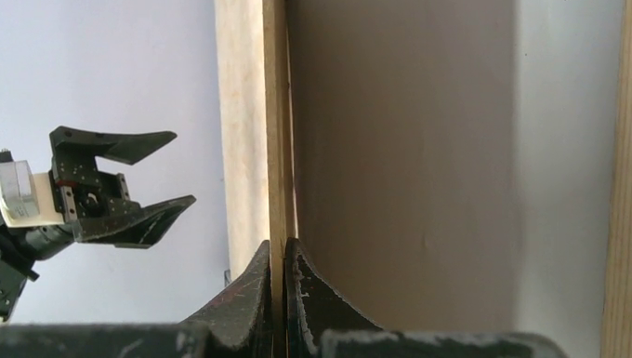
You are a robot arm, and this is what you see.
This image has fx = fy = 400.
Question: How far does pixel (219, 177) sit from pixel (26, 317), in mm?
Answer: 479 mm

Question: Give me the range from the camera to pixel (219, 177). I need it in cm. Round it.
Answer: 88 cm

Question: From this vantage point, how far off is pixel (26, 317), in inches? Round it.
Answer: 30 in

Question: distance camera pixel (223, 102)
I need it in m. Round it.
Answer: 0.77 m

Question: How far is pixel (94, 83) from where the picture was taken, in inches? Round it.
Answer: 30 in

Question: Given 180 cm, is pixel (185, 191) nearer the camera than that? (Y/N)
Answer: Y

